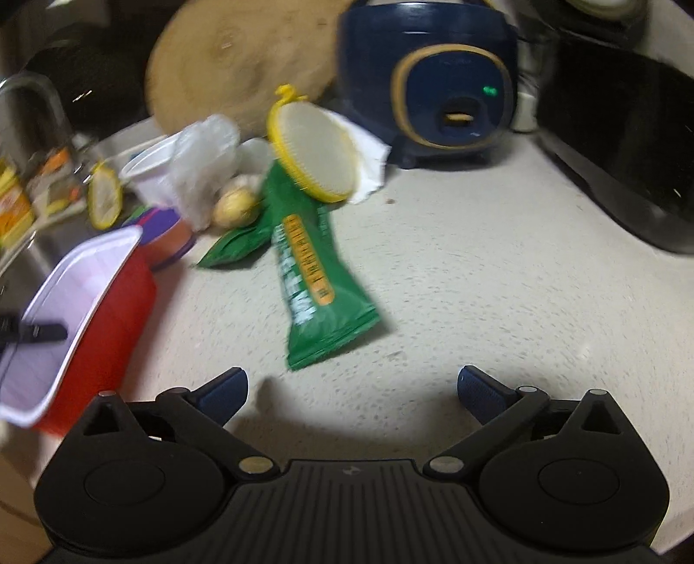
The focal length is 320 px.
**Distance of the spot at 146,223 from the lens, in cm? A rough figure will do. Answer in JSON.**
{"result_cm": 27}

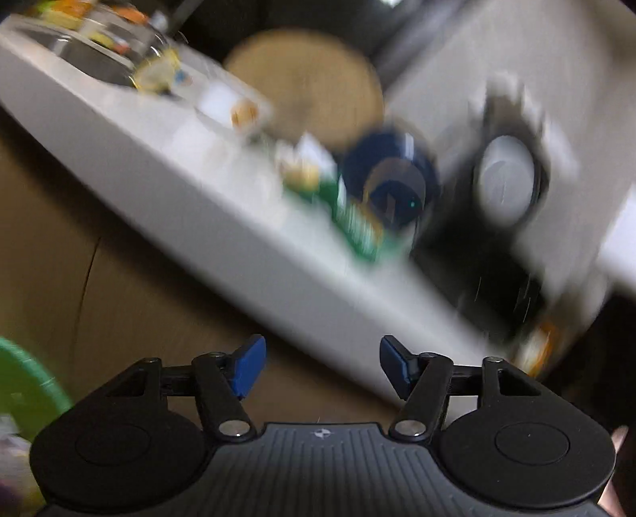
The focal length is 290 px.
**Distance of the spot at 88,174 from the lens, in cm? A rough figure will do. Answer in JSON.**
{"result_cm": 17}

